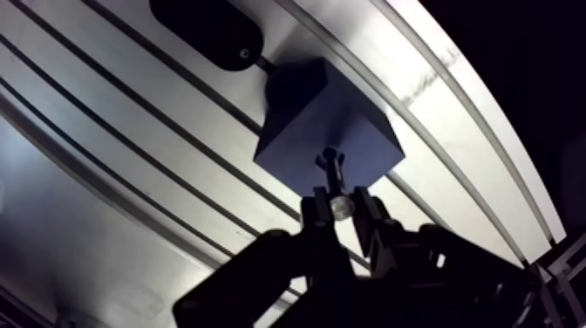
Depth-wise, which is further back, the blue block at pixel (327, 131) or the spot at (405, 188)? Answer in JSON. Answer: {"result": "spot at (405, 188)"}
